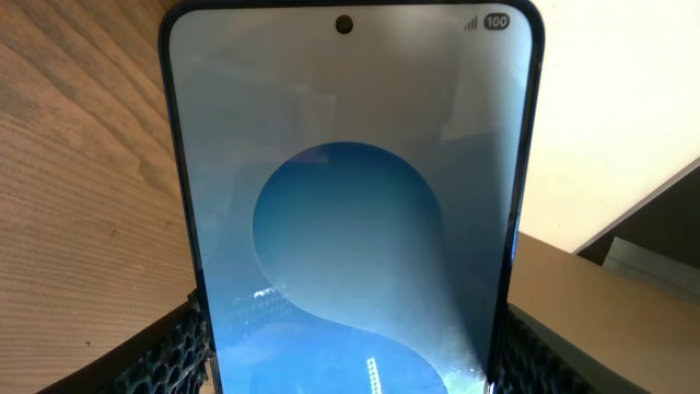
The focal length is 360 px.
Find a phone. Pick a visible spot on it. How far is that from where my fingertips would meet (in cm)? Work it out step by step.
Where the fingertips would meet: pixel (349, 323), depth ≈ 9.5 cm
Phone: pixel (351, 107), depth ≈ 7.2 cm
Forward = object depth − fingertip depth = 7.2 − 9.5 = -2.3 cm
Right of the fingertips ≈ 0.1 cm
Down from the fingertips ≈ -5.2 cm
Total distance = √(forward² + right² + down²) = √((-2.3)² + 0.1² + (-5.2)²) = 5.7 cm
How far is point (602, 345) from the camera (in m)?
0.778
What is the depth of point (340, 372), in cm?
9.1
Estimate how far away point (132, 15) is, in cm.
18.0
